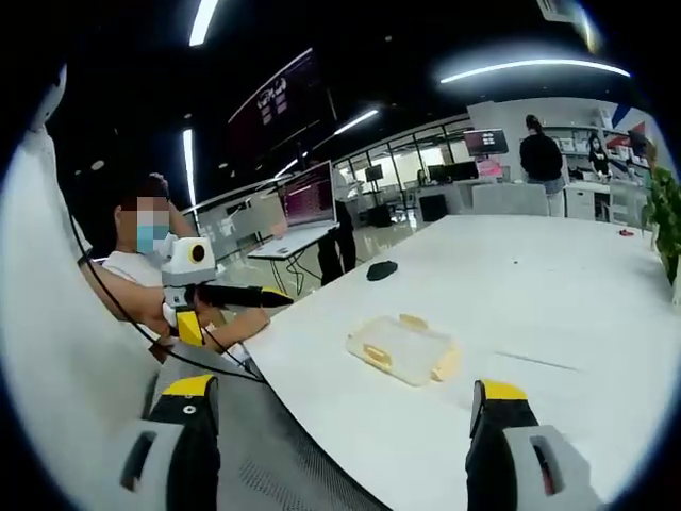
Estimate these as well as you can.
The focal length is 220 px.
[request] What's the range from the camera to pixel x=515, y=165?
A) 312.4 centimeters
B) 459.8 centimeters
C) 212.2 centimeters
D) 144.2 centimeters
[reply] A
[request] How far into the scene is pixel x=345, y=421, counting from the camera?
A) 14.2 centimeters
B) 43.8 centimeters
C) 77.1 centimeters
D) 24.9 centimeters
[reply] D
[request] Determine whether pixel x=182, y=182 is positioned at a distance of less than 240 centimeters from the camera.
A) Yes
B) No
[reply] B
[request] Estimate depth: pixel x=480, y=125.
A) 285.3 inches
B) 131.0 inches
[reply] B
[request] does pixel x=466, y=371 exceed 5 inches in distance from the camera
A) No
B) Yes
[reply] B
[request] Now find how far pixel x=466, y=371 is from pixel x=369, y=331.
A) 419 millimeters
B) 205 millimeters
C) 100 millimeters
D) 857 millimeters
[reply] B
